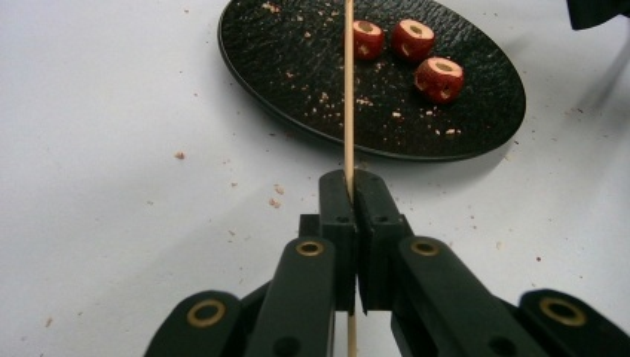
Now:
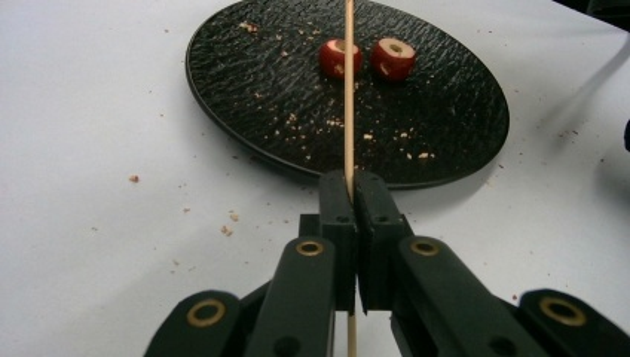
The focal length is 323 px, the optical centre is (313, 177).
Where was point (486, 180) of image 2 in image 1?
[505, 155]
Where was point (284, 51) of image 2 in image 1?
[307, 32]
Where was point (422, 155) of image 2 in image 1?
[449, 131]
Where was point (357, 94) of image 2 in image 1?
[380, 74]
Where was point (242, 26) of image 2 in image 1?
[265, 6]
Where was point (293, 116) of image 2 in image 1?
[325, 95]
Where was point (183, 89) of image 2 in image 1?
[212, 70]
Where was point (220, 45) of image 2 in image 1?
[247, 25]
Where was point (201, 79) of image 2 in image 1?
[236, 58]
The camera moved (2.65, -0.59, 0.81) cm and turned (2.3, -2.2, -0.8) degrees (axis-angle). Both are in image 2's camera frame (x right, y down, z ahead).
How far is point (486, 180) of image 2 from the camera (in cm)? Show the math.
Same point in image 1: (505, 155)
Lens distortion: small
Corrected for the turn = (505, 155) rotated by (-2.3, 2.2, 0.8) degrees = (522, 170)
Shift in x = 522 - 486 = 36 px
Pixels from centre = 522 - 313 = 209 px
Depth = (focal length * move right - pixels from centre * move ahead) / shift = (323 * 2.65 - 209 * 0.81) / 36 = (855.95 - 169.29) / 36 = 686.66 / 36 = 19.1 cm
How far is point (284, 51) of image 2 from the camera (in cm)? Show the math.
Same point in image 1: (307, 32)
Lens distortion: small
Corrected for the turn = (307, 32) rotated by (-2.3, 2.2, 0.8) degrees = (321, 47)
Shift in x = 321 - 284 = 37 px
Pixels from centre = 321 - 313 = 8 px
Depth = (focal length * move right - pixels from centre * move ahead) / shift = (323 * 2.65 - 8 * 0.81) / 37 = (855.95 - 6.48) / 37 = 849.47 / 37 = 23.0 cm
